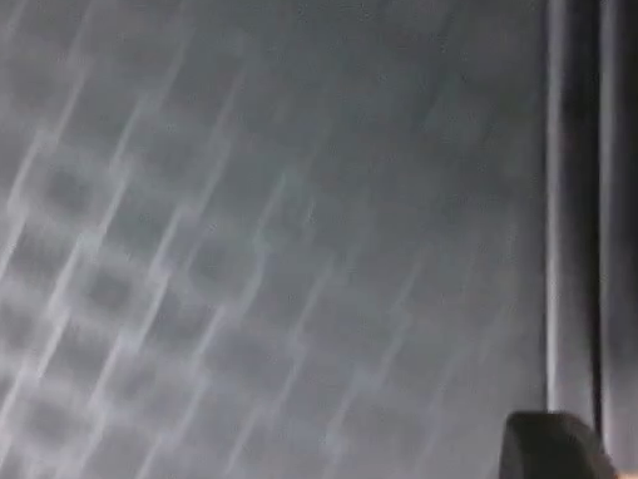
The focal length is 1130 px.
The spot at pixel (87, 151) is how far from the tray floor at (102, 192)?
Answer: 6 millimetres
Depth of the tray floor at (102, 192) from the viewer?
1: 76 millimetres
2: 36 millimetres
3: 162 millimetres
4: 17 millimetres
Answer: 3
What distance is there between the spot at pixel (306, 237) and the spot at pixel (519, 366)?
1: 24 millimetres
2: 16 millimetres
3: 36 millimetres
4: 10 millimetres
Answer: 3
Say whether the spot at pixel (306, 237) is located less than 200 millimetres from the camera that shot this.
1: Yes
2: No
Answer: 1
Please report the distance between the lens and the spot at pixel (107, 450).
1: 170 millimetres
2: 121 millimetres
3: 240 millimetres
Answer: 1
